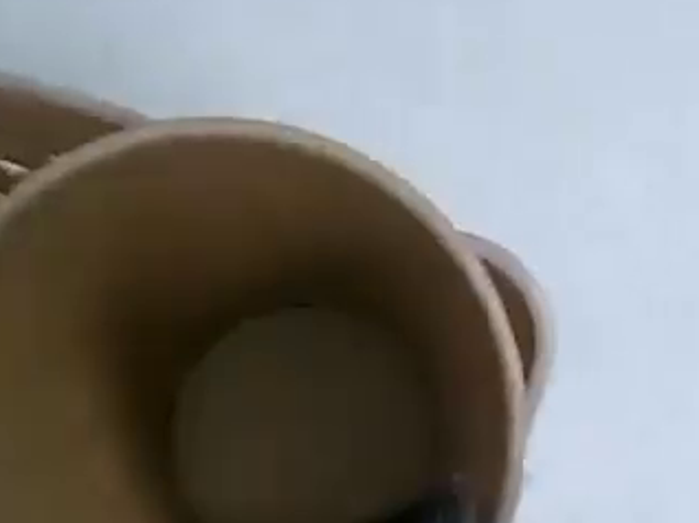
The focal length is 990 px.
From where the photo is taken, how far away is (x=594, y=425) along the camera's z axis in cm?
29.0

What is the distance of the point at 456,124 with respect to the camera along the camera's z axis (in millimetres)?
309

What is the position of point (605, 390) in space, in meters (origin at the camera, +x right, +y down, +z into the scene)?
(0.077, 0.039, 0.292)

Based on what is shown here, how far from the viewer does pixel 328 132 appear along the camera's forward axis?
1.012 ft

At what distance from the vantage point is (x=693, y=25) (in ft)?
1.030

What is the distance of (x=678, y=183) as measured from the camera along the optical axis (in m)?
0.305

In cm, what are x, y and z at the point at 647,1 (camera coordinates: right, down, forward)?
(9.5, -8.4, 31.5)

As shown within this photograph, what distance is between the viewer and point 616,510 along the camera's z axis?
285mm

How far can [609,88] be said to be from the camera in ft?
1.018

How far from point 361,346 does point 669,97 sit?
0.144 m

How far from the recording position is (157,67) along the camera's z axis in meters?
0.312

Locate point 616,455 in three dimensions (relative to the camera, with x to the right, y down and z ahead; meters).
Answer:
(0.080, 0.058, 0.288)

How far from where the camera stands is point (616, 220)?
303 millimetres
